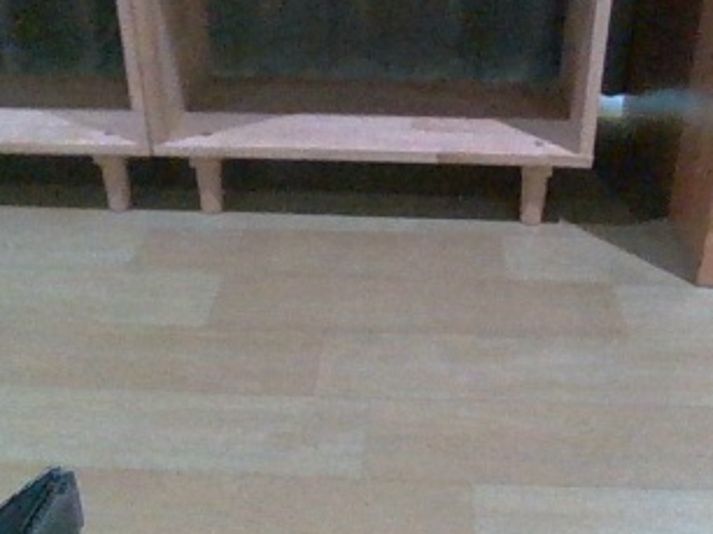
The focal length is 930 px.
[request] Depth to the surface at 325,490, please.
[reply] 0.854 meters
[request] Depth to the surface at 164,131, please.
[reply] 1.296 meters
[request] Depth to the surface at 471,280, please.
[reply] 1.156 meters
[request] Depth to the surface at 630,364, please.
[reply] 1.004 meters
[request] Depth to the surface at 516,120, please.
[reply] 1.347 meters
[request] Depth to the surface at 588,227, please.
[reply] 1.272 meters
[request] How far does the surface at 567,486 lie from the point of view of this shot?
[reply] 0.851 meters
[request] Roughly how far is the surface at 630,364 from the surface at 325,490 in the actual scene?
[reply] 0.374 meters
